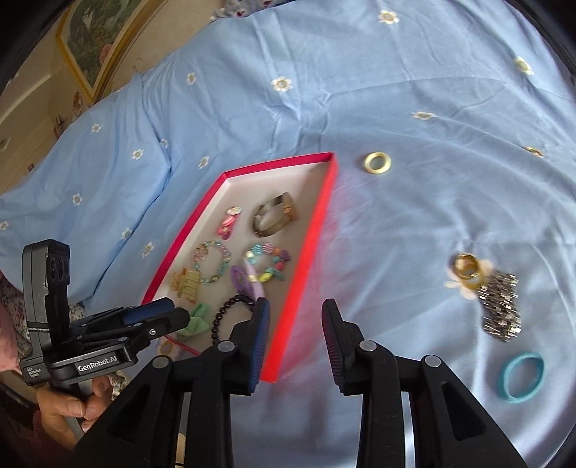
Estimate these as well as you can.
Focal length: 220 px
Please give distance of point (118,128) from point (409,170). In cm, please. 99.8 cm
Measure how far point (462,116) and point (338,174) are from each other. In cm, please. 25.9 cm
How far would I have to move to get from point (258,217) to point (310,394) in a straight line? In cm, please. 21.7 cm
